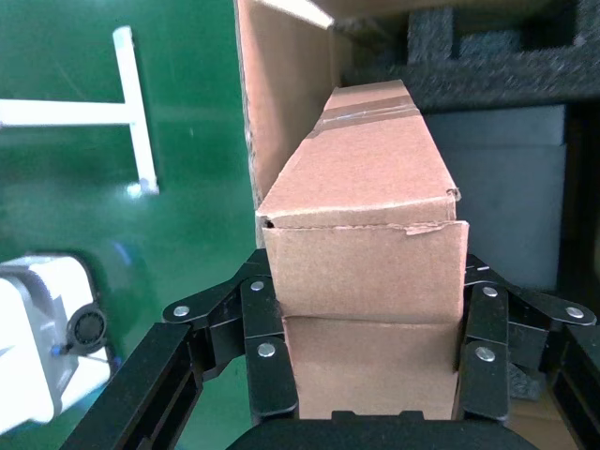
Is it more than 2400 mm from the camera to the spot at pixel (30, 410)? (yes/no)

No.

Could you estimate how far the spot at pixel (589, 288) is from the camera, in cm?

About 44.1 cm.

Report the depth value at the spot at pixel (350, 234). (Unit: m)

About 0.112 m.

